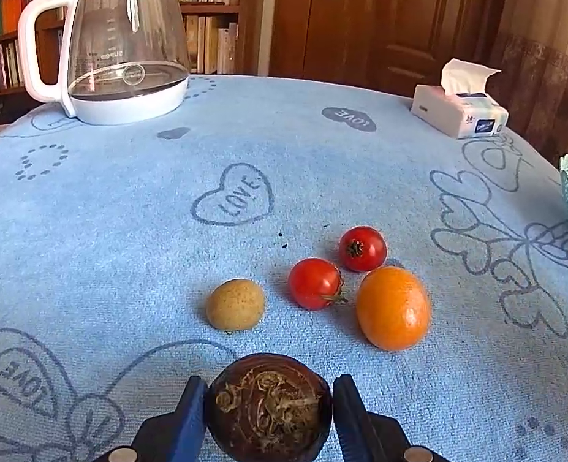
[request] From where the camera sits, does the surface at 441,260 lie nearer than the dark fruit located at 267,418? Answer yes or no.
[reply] No.
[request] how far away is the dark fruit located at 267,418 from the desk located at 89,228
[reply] 191 millimetres.
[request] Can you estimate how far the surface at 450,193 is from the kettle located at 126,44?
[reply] 367 millimetres.
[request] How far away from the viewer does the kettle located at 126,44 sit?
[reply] 354 millimetres.
